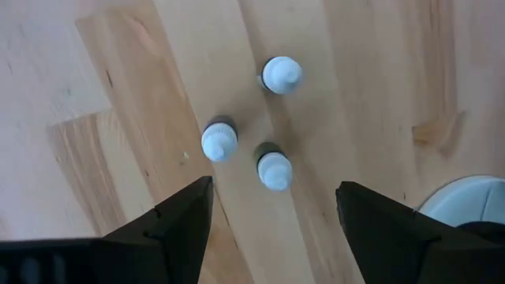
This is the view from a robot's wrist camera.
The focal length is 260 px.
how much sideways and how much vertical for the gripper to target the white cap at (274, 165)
0.1 cm to the left, 0.2 cm up.

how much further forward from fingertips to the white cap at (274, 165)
2.0 cm.

